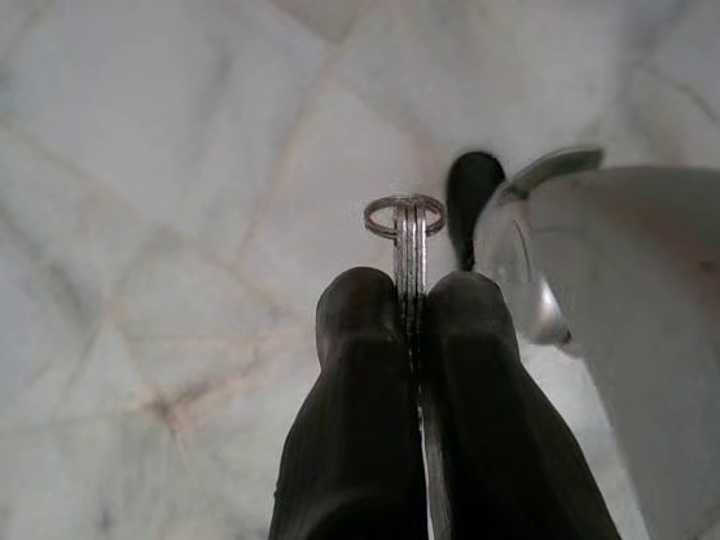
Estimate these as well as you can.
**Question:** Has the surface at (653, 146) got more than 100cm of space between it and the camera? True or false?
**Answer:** False.

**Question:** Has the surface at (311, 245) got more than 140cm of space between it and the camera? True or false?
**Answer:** False.

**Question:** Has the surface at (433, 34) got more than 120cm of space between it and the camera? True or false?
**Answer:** False.

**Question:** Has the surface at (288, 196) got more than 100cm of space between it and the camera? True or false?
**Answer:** False.

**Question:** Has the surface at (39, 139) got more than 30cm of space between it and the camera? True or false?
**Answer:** True.

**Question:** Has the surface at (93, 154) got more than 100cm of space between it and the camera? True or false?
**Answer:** False.

